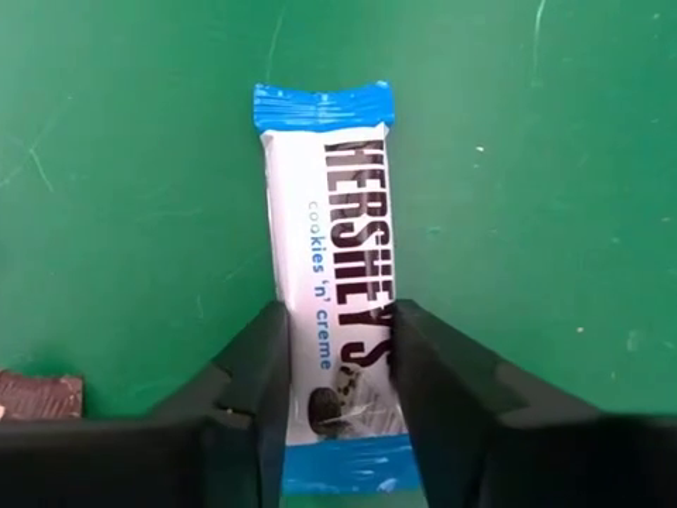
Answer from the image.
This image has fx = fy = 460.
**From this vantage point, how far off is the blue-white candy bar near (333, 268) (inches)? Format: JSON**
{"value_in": 4.0}

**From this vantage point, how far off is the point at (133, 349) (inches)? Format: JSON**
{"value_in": 4.1}

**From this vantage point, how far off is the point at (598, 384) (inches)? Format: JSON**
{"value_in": 4.5}

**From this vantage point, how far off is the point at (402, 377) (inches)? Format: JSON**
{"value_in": 3.7}

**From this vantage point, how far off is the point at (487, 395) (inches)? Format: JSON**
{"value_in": 2.6}

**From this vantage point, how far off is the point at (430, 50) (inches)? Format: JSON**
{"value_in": 4.6}

